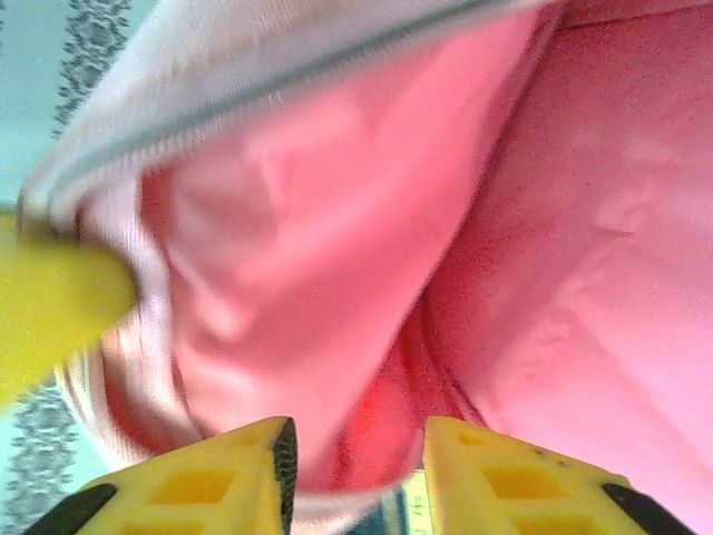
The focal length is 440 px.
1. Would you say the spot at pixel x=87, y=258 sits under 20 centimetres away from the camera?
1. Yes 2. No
1
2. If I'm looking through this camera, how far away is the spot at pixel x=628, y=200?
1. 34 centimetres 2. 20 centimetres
2
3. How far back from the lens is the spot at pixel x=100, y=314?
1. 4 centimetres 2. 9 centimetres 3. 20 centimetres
2
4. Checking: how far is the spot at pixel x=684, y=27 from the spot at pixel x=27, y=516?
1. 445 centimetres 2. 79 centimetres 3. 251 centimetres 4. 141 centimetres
2
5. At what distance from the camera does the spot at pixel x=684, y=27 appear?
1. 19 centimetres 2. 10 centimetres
1
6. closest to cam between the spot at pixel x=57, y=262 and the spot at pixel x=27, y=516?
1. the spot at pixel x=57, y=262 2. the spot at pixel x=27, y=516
1
